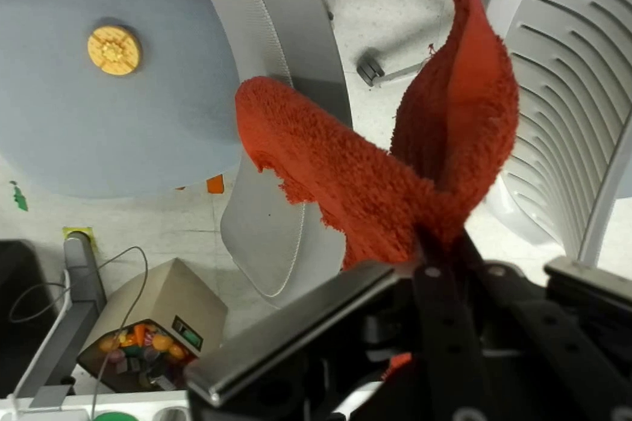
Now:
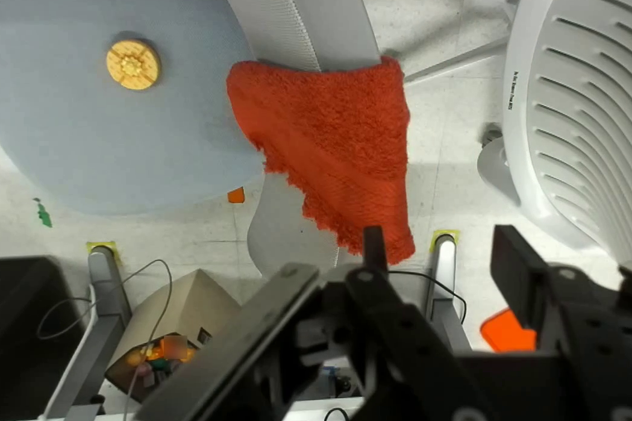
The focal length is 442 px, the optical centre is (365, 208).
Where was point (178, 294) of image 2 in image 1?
[153, 282]
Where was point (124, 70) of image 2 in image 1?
[105, 55]
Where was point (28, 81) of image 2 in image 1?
[9, 61]
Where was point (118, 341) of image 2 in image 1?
[91, 326]
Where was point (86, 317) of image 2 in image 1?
[59, 302]
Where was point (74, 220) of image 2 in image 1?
[51, 204]
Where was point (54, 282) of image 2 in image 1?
[28, 266]
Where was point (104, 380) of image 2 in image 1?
[76, 365]
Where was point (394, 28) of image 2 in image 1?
[376, 27]
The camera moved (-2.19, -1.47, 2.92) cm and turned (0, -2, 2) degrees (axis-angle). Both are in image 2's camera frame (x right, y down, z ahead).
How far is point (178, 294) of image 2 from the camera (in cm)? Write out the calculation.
Match in image 1: (153, 282)
Lens distortion: small
With the camera's turn undone = (153, 282) rotated by (0, 2, -2) degrees = (174, 288)
Disparity in y = 288 - 294 = -6 px, too small to triangulate
Depth ≈ 132.4 cm
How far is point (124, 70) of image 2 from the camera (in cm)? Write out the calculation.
Match in image 1: (105, 55)
Lens distortion: small
With the camera's turn undone = (105, 55) rotated by (0, 2, -2) degrees = (120, 67)
Disparity in x = 120 - 124 = -4 px, too small to triangulate
Depth ≈ 65.7 cm
